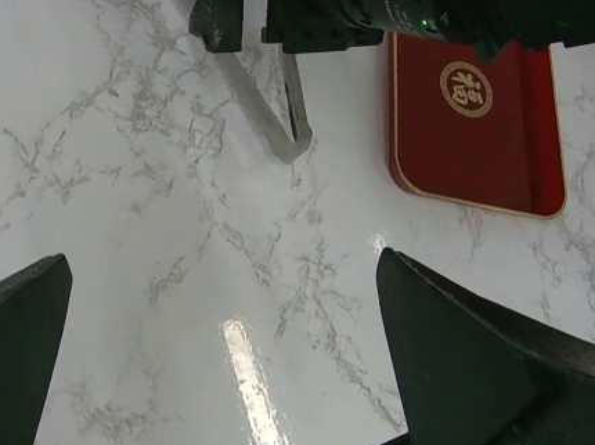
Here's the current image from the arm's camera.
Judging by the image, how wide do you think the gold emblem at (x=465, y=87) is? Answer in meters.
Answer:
0.054m
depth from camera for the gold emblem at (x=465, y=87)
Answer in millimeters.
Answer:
491mm
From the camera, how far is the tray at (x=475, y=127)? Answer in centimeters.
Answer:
48.0cm
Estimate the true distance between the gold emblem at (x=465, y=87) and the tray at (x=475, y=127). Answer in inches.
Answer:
1.6in
